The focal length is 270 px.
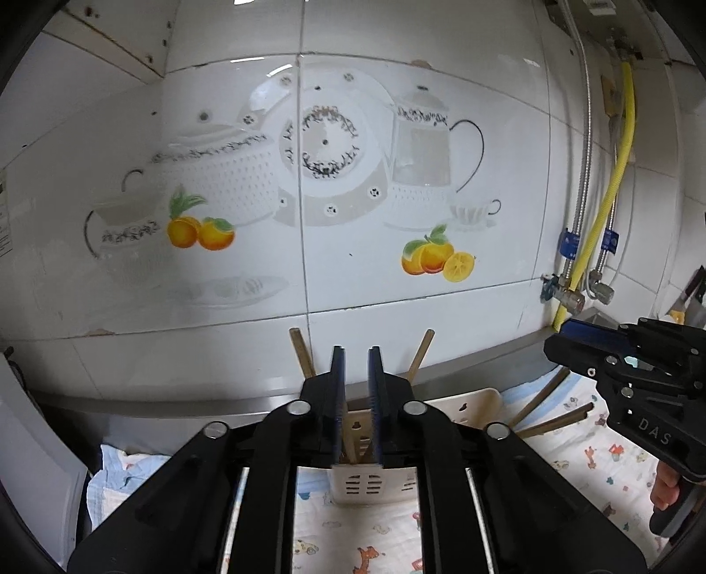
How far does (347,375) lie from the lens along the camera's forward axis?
324 millimetres

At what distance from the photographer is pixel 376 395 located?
89 mm

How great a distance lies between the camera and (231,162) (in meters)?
0.194

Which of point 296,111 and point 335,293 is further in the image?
point 335,293

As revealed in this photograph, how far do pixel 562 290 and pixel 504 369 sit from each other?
16.3cm

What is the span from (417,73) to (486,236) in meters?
0.201

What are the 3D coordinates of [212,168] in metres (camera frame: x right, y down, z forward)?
(-0.121, -0.099, 0.191)

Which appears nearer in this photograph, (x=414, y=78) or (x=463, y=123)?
(x=414, y=78)

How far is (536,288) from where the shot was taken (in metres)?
0.369

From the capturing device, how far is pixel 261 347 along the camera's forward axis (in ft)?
0.902

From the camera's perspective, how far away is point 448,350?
358 mm

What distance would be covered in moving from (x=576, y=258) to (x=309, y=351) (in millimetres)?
474

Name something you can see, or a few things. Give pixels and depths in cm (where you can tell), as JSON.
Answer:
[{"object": "wooden chopstick", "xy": [350, 446]}, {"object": "cream slotted utensil holder", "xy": [366, 481], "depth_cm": 21.9}]

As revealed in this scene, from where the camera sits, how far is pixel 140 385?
0.248 metres

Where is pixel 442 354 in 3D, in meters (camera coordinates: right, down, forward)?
(0.121, 0.095, 0.358)

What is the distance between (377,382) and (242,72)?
0.248m

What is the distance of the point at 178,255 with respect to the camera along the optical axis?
0.691ft

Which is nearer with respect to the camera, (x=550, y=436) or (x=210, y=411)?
(x=210, y=411)
